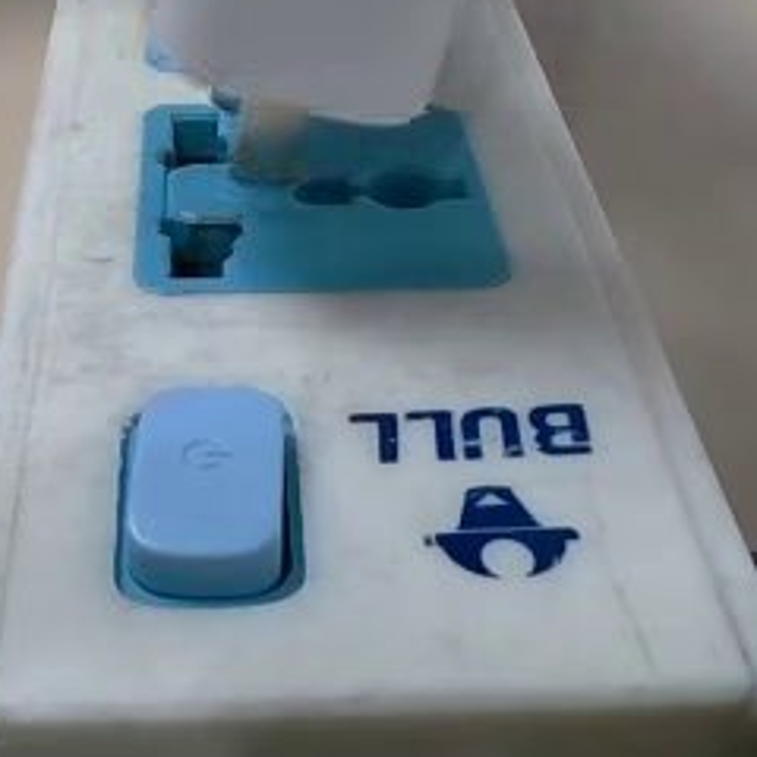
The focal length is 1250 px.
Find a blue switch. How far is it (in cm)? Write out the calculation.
Position in the image: (206, 455)
Edges: (124, 495), (288, 495)
Span in the image = 288 − 124 = 164 px
Real span ≈ 1.1 cm
Depth = focal length × real span ÷ span in the image = 1250 × 1.1 ÷ 164 = 8.4 cm
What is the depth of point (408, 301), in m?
0.100
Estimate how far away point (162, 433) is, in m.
0.084
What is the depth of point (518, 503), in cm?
8.5
